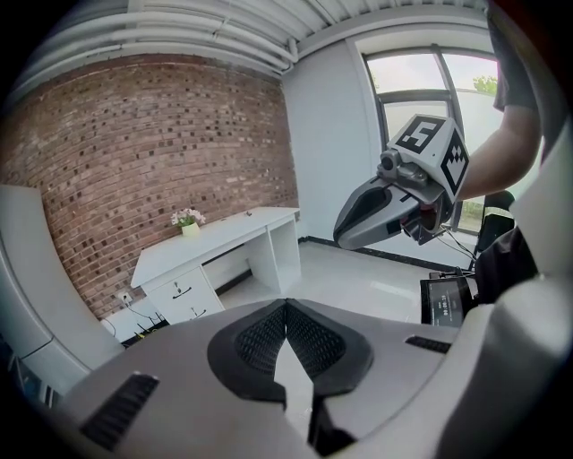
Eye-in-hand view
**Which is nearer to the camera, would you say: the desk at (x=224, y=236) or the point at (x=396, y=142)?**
point at (x=396, y=142)

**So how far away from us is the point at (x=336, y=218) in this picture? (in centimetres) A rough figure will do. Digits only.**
181

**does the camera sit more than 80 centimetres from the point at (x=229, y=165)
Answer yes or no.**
yes

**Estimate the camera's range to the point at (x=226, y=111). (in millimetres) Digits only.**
1071

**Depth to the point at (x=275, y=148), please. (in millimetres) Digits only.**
1623

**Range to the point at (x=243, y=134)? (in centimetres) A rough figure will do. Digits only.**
128

